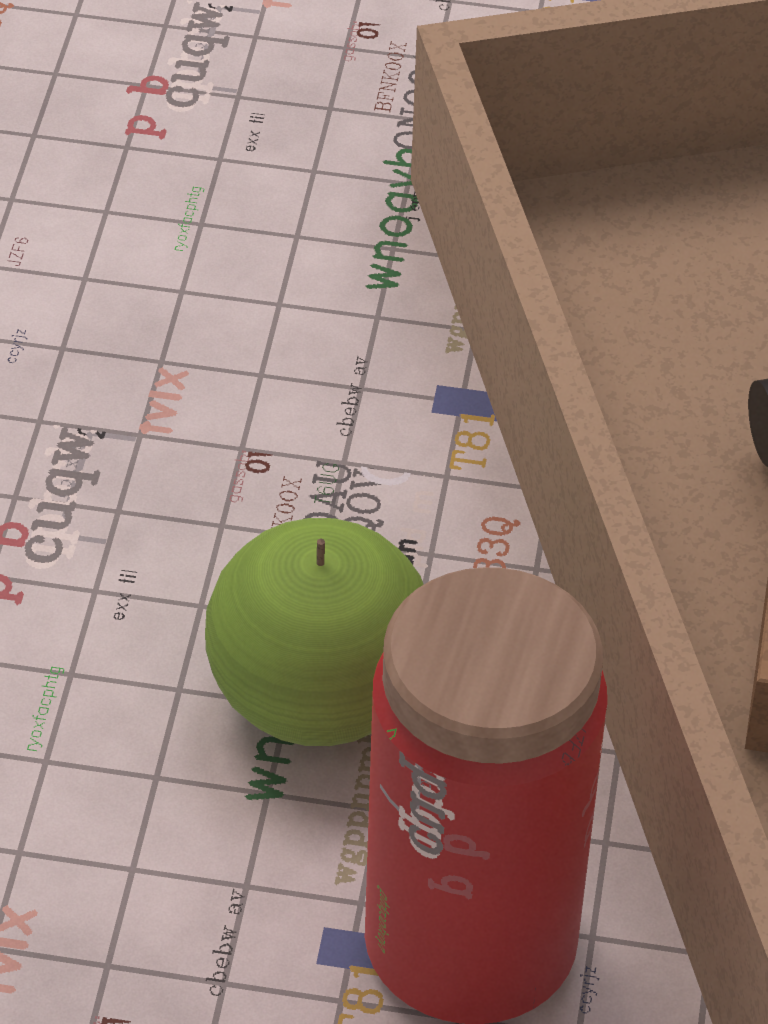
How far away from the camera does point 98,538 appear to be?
1.09 meters

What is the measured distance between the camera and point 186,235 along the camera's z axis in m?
1.19

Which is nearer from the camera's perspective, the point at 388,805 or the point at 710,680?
the point at 388,805

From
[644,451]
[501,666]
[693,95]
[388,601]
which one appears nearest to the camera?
[501,666]

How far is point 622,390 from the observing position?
1.14 m

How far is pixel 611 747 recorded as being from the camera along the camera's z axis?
3.401 feet

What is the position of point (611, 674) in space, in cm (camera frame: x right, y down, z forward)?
(7.3, 5.2, 102.3)

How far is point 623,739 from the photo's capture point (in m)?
1.02

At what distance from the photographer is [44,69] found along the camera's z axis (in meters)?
1.25

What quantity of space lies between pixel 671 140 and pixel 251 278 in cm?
17.0

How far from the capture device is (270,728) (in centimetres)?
100.8

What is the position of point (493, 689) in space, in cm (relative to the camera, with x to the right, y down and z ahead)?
(3.0, 4.8, 86.7)

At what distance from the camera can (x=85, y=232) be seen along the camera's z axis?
1189 mm

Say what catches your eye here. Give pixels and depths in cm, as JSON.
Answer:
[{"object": "jar", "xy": [482, 793], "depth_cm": 87.3}]

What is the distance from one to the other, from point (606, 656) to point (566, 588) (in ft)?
0.15

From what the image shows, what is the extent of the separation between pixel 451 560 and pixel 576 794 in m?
0.21

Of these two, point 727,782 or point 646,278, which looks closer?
point 727,782

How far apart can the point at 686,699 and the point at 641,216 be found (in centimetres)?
29.3
